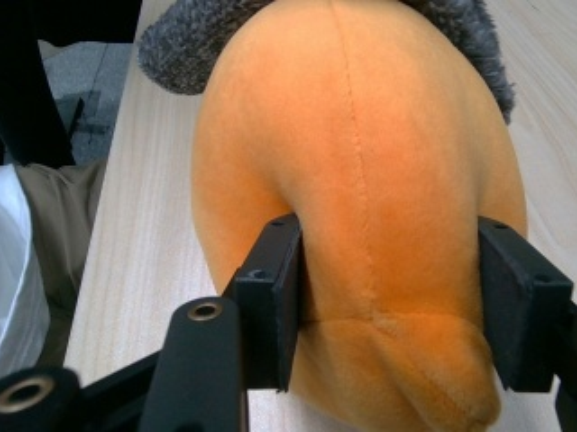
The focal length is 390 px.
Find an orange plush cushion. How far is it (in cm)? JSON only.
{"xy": [352, 135], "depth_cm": 8.0}
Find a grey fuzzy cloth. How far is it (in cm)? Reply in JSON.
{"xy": [183, 42], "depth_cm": 13.6}
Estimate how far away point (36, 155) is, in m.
0.457
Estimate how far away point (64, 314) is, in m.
0.294
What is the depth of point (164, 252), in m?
0.192
